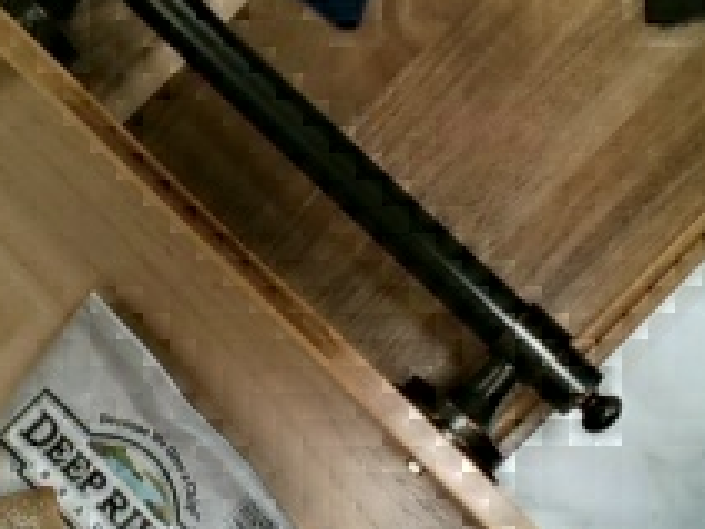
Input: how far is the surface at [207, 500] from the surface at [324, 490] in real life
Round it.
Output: approx. 2 inches
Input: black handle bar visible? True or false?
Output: true
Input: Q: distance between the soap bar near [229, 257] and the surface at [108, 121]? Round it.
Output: not found
